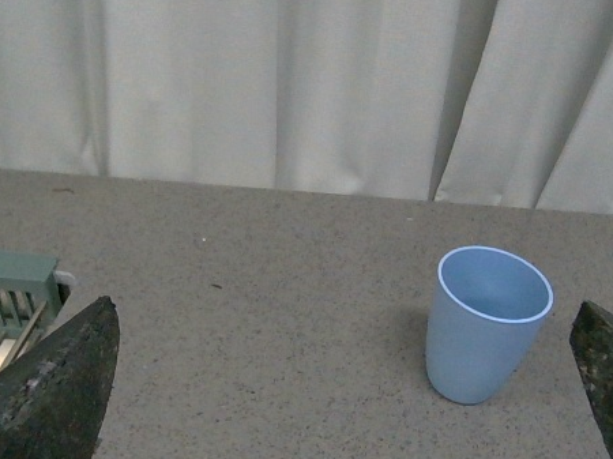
Lengthwise, the cup comes in at around 11.7 centimeters.
The distance from the camera to the cup is 42.7 centimeters.
The physical width of the cup comes out to 7.0 centimeters.
